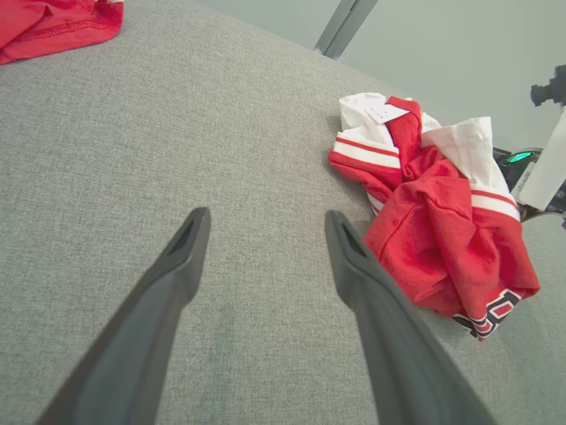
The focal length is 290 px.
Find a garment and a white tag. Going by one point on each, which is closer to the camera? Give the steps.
Garment: at (443, 239), depth ≈ 18.0 cm
White tag: at (383, 113), depth ≈ 25.1 cm
Compare the depths: 18.0 < 25.1
Closer to the camera: garment
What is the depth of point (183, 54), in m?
0.26
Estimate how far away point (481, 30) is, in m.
0.65
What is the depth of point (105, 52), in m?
0.23
